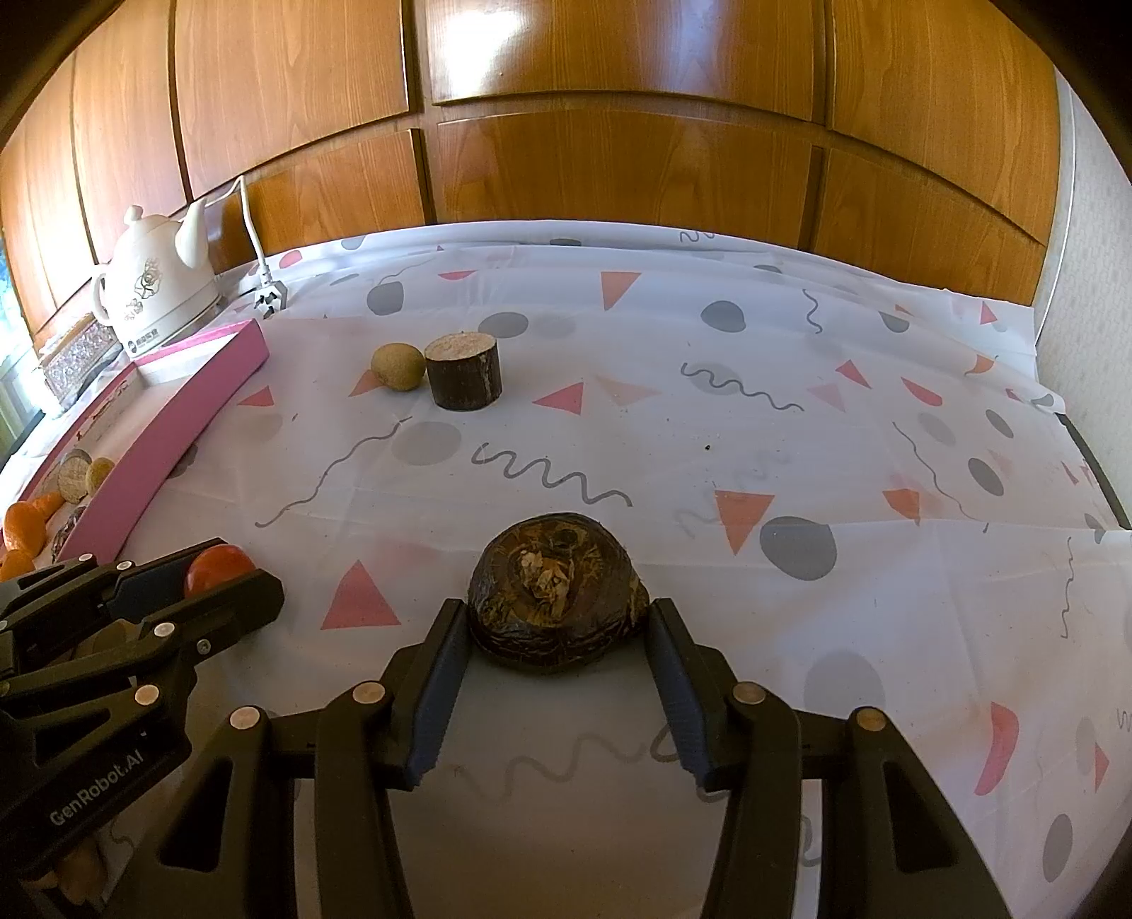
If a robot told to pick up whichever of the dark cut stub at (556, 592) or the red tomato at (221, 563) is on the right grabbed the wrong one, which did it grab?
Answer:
the red tomato
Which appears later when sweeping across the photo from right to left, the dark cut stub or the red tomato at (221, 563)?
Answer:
the red tomato
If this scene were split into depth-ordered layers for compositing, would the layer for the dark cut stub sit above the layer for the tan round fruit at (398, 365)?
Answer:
yes
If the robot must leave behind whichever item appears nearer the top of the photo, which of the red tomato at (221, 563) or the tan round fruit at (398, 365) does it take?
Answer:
the red tomato
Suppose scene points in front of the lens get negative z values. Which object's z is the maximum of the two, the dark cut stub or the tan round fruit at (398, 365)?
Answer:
the dark cut stub
